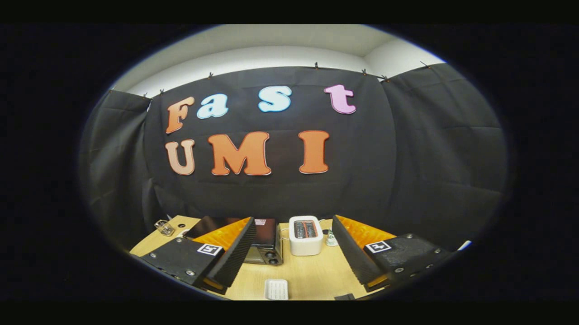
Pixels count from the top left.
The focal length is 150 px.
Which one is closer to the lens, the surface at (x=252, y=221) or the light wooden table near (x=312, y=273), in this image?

the surface at (x=252, y=221)

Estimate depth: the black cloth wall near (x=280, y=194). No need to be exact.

about 0.81 metres

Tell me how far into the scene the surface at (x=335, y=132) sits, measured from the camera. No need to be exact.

about 0.79 metres

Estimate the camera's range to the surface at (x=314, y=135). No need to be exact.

about 0.78 metres

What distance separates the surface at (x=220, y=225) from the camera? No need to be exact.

about 0.53 metres

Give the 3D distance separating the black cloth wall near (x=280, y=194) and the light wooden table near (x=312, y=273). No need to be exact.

about 0.51 metres

